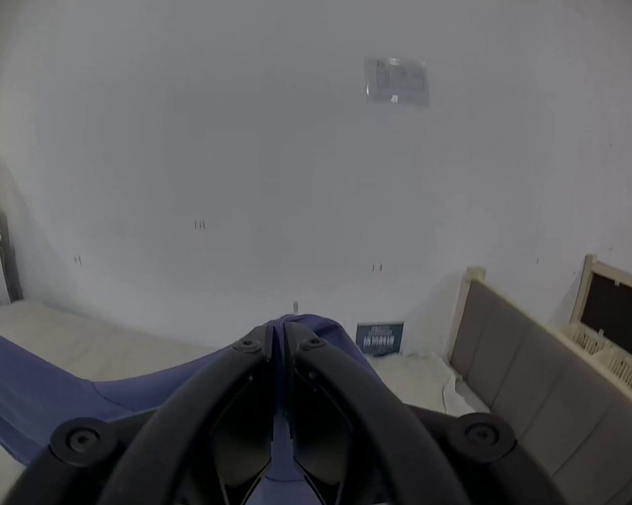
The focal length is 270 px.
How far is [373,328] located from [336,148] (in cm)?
64.4

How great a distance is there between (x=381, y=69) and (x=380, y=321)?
872 mm

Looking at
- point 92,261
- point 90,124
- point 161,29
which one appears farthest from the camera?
point 92,261

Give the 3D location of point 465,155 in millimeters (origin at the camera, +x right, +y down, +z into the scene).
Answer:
(529, -313, 833)

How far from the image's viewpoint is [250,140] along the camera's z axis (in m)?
0.811

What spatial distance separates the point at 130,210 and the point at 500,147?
4.609 feet

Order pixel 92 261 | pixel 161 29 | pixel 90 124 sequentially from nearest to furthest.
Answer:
1. pixel 161 29
2. pixel 90 124
3. pixel 92 261

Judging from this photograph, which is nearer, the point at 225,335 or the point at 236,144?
the point at 236,144

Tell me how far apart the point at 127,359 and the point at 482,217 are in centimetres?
135.2

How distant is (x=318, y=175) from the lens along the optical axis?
846mm

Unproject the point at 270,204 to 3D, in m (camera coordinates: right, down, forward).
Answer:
(-0.147, -0.153, 0.867)

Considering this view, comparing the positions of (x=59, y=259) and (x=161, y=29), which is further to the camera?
(x=59, y=259)

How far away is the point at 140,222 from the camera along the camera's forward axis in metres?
0.875

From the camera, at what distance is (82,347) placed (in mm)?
742

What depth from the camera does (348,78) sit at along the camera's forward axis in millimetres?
764

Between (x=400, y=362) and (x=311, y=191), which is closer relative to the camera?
(x=311, y=191)

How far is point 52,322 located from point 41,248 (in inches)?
15.93

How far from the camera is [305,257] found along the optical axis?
35.97 inches

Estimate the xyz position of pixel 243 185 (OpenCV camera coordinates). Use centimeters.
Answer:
(-23.4, -21.5, 84.9)

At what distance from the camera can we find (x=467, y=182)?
2.810 feet

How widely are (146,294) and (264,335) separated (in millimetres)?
1075

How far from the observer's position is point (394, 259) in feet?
3.023

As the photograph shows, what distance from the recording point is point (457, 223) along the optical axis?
89.3 cm
